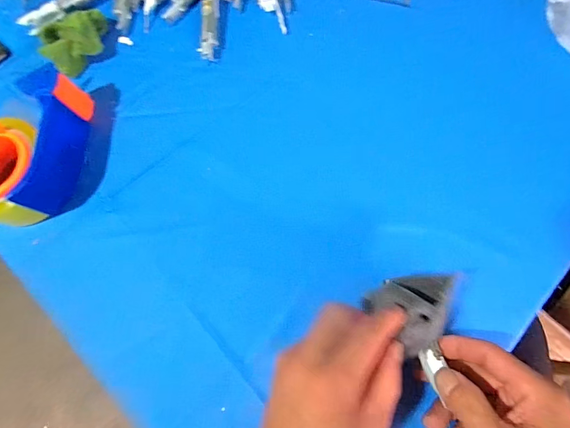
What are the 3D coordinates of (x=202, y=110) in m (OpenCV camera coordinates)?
(-0.097, -0.122, 0.383)

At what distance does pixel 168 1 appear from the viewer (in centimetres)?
41.2

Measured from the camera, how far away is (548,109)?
388 millimetres

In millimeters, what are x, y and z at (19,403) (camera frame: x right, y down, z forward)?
(-711, 507, 915)

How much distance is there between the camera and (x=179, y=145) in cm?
37.2

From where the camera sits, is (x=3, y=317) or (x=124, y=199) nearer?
(x=124, y=199)

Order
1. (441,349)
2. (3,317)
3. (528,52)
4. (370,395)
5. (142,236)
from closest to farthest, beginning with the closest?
(370,395)
(441,349)
(142,236)
(528,52)
(3,317)

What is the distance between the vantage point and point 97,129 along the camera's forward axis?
38.0 centimetres

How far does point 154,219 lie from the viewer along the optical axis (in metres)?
0.357

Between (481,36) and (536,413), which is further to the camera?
(481,36)

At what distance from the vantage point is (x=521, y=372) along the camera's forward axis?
24.2cm

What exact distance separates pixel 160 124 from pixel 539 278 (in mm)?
433

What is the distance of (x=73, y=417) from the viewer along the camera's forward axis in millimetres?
903

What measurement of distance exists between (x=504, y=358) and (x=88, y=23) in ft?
1.747

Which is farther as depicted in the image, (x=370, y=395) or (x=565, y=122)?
(x=565, y=122)

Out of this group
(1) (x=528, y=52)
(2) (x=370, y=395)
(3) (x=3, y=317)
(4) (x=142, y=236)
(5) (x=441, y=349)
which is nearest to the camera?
(2) (x=370, y=395)

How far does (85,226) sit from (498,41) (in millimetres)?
530

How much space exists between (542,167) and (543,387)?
26.5cm

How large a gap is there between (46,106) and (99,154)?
0.235 ft

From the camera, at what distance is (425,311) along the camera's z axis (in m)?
0.261

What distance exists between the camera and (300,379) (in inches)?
8.48

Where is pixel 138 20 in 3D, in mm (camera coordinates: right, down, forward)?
(-188, -250, 416)

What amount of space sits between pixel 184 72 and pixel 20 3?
0.255m
